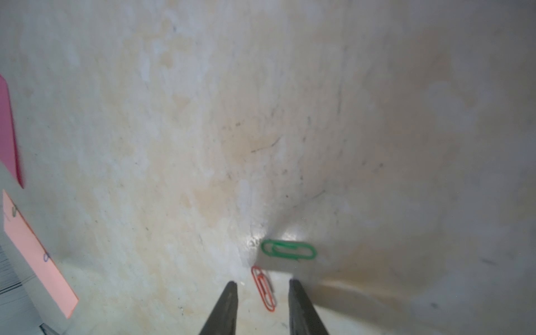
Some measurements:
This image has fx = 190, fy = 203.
How far are you from the green paperclip seen at (288,249)? Measure from the fingertips. [inches] Roughly is fine. Tell me briefly.
Answer: About 1 inch straight-line.
Determine whether the red paperclip seen at (263,288) is within 0.9 inches of the end-effector fingertips. True or false?
Answer: true
